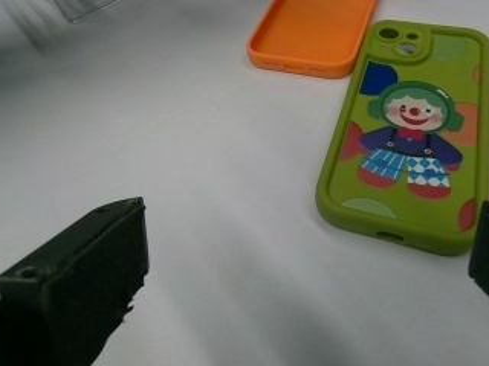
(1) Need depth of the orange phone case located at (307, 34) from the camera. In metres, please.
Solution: 0.239 meters
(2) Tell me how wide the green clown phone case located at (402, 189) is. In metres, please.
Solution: 0.074 meters
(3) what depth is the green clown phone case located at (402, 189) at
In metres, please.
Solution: 0.155 meters
